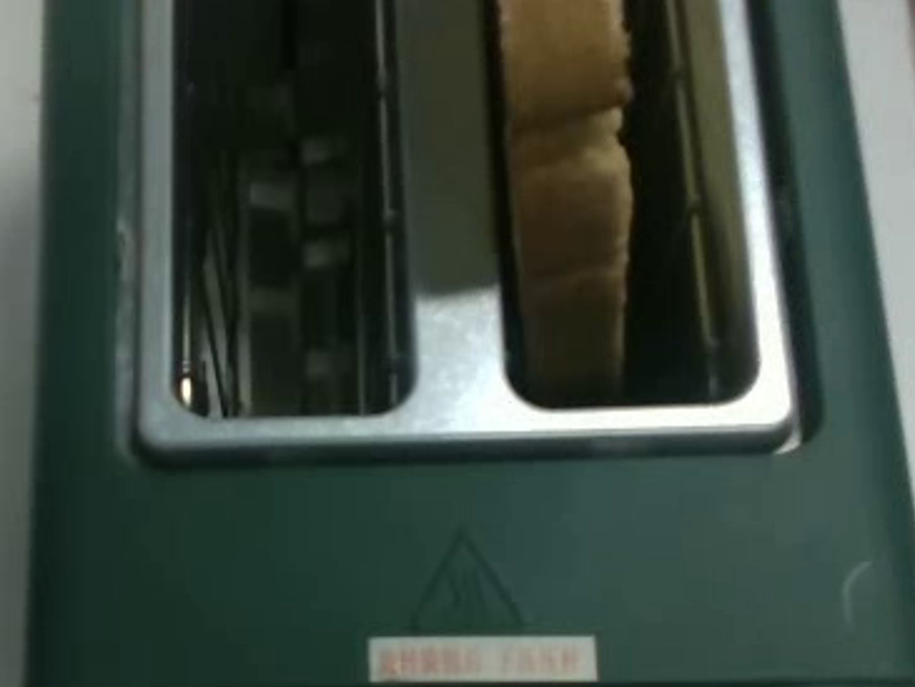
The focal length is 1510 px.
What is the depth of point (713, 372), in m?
0.211
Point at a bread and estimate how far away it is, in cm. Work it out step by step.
Position in the image: (562, 33)
Opposite edges: (510, 184), (630, 177)
Size in pixels = √((630 − 510)² + (184 − 177)²) = 120 px
True size ≈ 1.5 cm
Distance from the camera = focal length × true size ÷ size in pixels = 1510 × 1.5 ÷ 120 = 18.9 cm
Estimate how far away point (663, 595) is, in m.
0.195
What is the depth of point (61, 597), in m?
0.200
